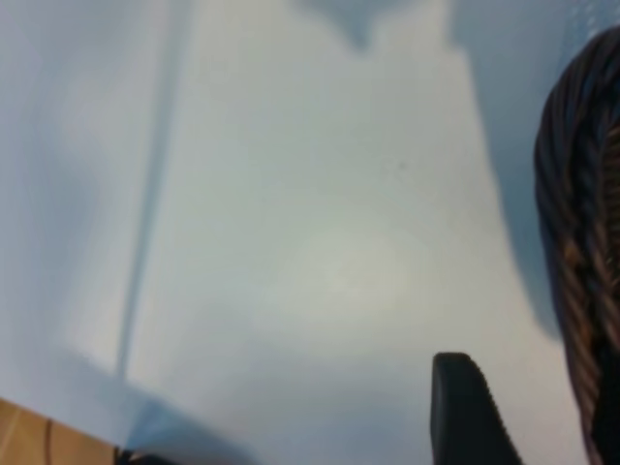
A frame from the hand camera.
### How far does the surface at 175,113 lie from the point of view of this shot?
21.2 cm or so.

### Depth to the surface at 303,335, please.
About 24.3 cm from the camera.

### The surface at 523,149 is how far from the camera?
Estimated at 20.4 cm.

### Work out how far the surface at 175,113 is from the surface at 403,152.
Estimated: 9.7 cm.

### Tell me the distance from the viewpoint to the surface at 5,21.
Looks like 22.0 cm.

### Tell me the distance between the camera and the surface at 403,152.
Around 20.8 cm.

